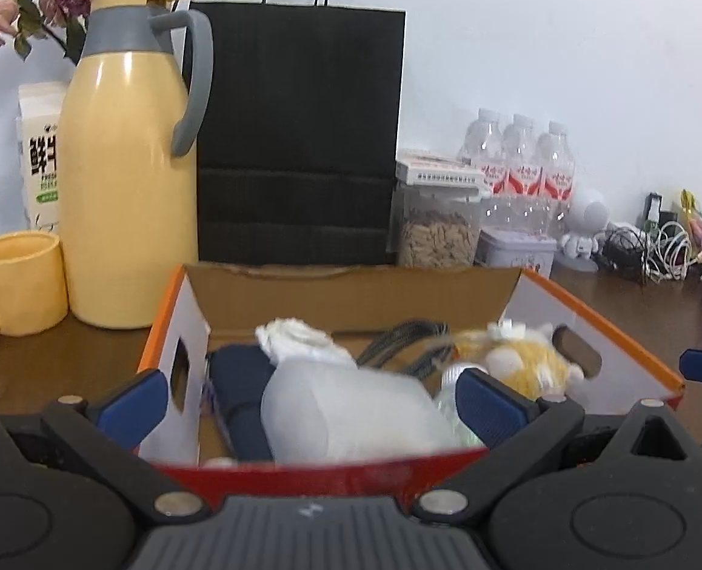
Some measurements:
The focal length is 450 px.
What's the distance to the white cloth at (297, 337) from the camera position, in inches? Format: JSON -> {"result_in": 12.0}
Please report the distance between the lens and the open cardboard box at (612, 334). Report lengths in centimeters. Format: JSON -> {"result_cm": 31.0}
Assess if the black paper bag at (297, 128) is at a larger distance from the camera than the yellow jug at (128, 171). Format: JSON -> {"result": true}
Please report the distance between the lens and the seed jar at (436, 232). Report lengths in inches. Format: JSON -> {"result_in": 21.5}
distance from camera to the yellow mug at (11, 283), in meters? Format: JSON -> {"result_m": 0.321}
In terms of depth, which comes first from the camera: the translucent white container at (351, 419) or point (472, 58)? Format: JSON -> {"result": "translucent white container at (351, 419)"}
